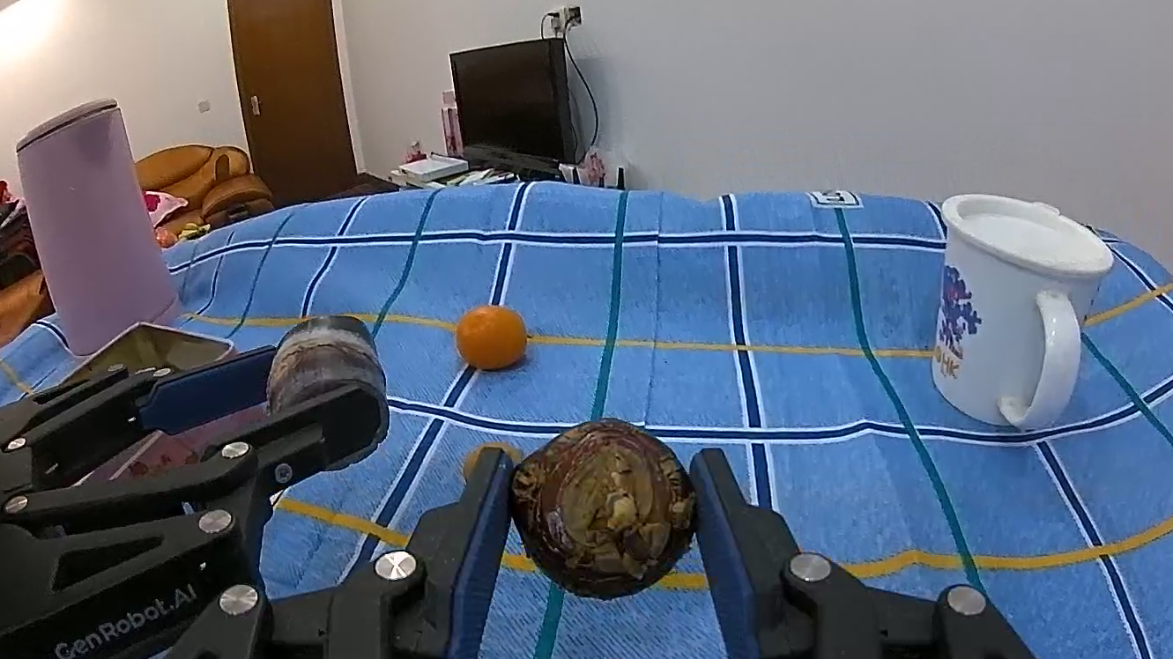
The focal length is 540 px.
1. In a swap of the short cylinder at x=325, y=360 and the round brown fruit at x=603, y=523, is the round brown fruit at x=603, y=523's trip across the image toward the right or left?
Left.
2. Claim one: the short cylinder at x=325, y=360 sits left of the round brown fruit at x=603, y=523. Claim two: the short cylinder at x=325, y=360 sits right of the round brown fruit at x=603, y=523. Which claim is true, the first claim or the second claim?
The first claim.
